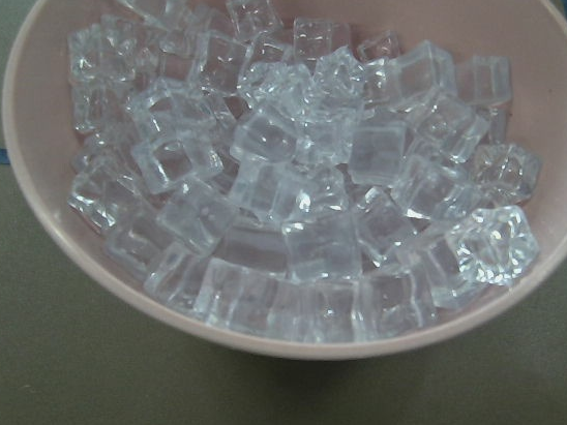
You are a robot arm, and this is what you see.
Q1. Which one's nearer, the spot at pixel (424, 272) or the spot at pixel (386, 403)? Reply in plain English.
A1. Looks like the spot at pixel (424, 272).

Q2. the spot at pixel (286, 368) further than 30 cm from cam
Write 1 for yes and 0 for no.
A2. 0

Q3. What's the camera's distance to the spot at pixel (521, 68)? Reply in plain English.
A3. Its depth is about 20.0 cm.

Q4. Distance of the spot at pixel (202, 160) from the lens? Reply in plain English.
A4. Roughly 19.3 cm from the viewpoint.

